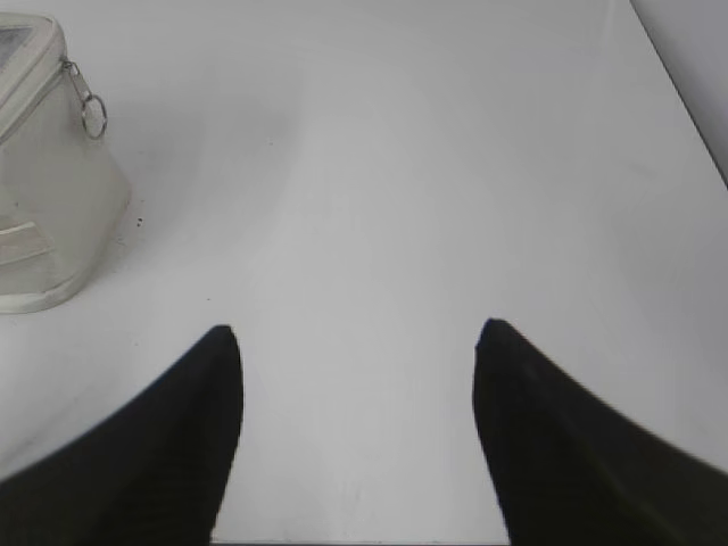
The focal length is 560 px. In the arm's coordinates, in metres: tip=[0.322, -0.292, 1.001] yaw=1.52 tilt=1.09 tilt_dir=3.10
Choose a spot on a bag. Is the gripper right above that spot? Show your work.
Bag: at (51, 205)
Spot straight below the gripper: below the picture
Gap right in the picture ≈ -0.175 m
Gap up in the picture ≈ 0.168 m
Picture right, in the arm's axes = (cos(yaw), sin(yaw)) = (cos(1.52), sin(1.52)) = (0.051, 0.999)
Picture up, in the arm's axes = (-sin(yaw), cos(yaw)) = (-0.999, 0.051)
Move = gap right × picture right + gap up × picture up = -0.175 × (0.051, 0.999) + 0.168 × (-0.999, 0.051) = (-0.177, -0.166) m
Target = tip + move = (0.322, -0.292) + (-0.177, -0.166) = (0.145, -0.458) m
Length of the move = √((-0.177)² + (-0.166)²) = 0.243 m
Lined up (within 0.02 m)? 0.243 ≥ 0.02, so no
